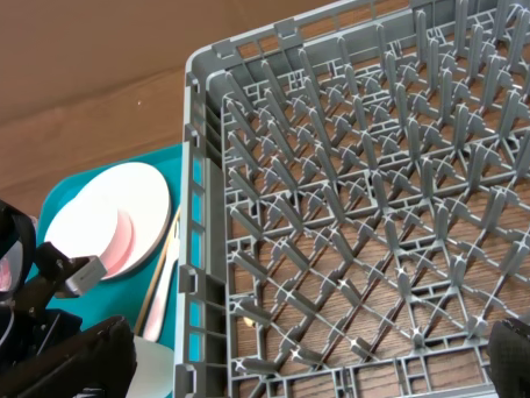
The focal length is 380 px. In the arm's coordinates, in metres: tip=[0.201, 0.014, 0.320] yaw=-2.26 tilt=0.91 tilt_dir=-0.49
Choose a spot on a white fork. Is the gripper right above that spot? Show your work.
White fork: at (158, 311)
Spot straight below the gripper: (393, 371)
Gap right in the picture ≈ -0.285 m
Gap up in the picture ≈ 0.067 m
Picture right, in the arm's axes = (cos(yaw), sin(yaw)) = (cos(-2.26), sin(-2.26)) = (-0.636, -0.772)
Picture up, in the arm's axes = (-sin(yaw), cos(yaw)) = (0.772, -0.636)
Move = gap right × picture right + gap up × picture up = -0.285 × (-0.636, -0.772) + 0.067 × (0.772, -0.636) = (0.233, 0.177) m
Target = tip + move = (0.201, 0.014) + (0.233, 0.177) = (0.434, 0.191) m
Distance to move = √(0.233² + 0.177²) = 0.293 m
Lined up (within 0.02 m)? 0.293 ≥ 0.02, so no
